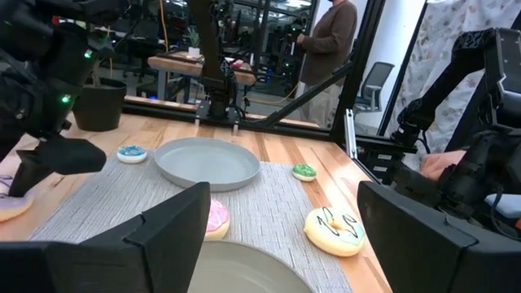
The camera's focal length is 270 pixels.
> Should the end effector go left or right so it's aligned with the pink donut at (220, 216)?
Left
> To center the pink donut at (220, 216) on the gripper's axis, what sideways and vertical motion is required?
Left 2.5 inches / down 5.4 inches
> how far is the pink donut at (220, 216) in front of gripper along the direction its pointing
7.5 inches
